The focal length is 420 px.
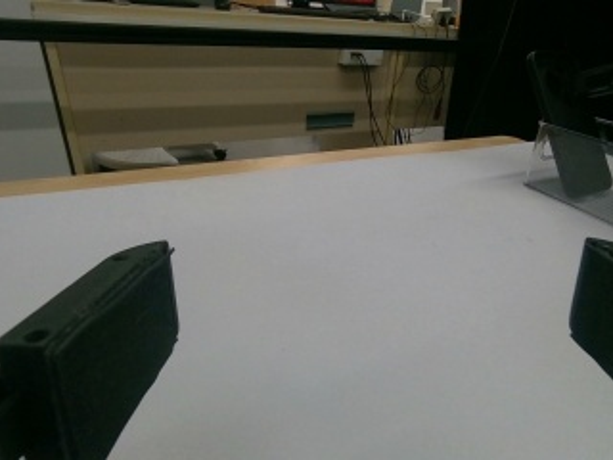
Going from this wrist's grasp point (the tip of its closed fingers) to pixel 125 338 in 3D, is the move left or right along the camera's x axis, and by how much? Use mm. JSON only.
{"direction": "left", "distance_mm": 48}

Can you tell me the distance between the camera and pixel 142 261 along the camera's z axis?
8.6cm

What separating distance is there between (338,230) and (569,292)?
0.179 metres

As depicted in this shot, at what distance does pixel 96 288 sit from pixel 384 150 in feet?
1.909

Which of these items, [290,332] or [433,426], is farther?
[290,332]

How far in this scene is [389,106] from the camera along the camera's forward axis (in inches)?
67.91

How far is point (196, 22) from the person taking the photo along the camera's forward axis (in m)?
1.292

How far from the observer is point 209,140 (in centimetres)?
151.0

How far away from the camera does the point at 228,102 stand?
147.0cm

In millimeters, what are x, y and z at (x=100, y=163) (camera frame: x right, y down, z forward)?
(-698, -225, 1451)

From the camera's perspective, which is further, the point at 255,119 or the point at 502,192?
the point at 255,119

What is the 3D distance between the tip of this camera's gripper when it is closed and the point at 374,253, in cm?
21.1

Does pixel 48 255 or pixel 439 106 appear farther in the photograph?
pixel 439 106

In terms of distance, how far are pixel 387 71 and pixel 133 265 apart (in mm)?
1730

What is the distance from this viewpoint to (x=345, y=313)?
0.258 meters

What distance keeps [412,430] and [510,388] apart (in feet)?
0.203

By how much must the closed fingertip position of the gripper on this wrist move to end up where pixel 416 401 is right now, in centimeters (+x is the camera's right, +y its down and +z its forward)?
(3.8, 7.6, 8.7)

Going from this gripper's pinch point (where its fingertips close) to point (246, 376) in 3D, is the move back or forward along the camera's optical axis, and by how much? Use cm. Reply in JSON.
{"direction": "forward", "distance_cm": 9.9}

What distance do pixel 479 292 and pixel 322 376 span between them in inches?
5.30

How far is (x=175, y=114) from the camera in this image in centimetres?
141.6

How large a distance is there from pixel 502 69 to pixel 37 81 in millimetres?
1393

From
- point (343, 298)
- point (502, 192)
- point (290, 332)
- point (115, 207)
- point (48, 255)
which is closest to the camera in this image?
point (290, 332)

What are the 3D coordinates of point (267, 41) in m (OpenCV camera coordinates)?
(-0.101, -0.495, 1.095)

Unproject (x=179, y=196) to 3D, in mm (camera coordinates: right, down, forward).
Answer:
(-119, -32, 399)

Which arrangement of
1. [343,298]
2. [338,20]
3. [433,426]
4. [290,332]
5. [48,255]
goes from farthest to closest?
[338,20] > [48,255] > [343,298] > [290,332] > [433,426]

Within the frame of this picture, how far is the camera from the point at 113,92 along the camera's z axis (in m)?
1.313

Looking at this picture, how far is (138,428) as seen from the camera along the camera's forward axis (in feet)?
0.606
